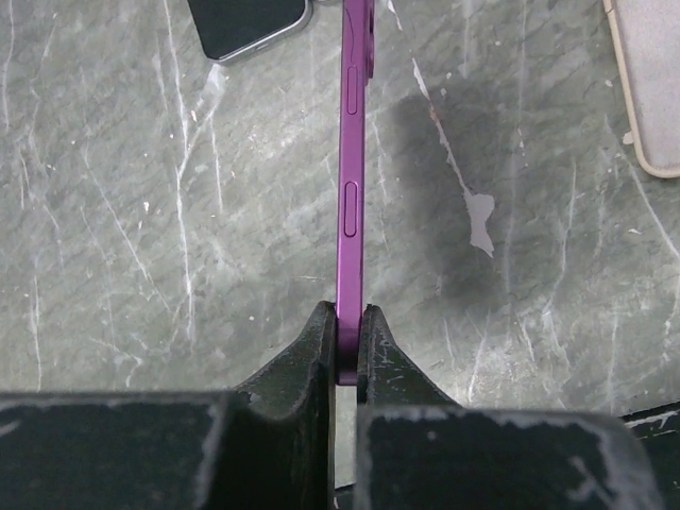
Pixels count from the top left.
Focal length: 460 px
Pixel [299, 138] appears at a camera distance of 27.1 centimeters.
In camera coordinates, pixel [67, 123] has a depth of 32.4 centimeters.
Relative to the camera, pixel [492, 185] sits at a depth of 23.8 centimeters.
The camera is separated from pixel [70, 68] by 31.9 centimeters.
Pixel [661, 96] appears at a camera distance of 20.6 centimeters.
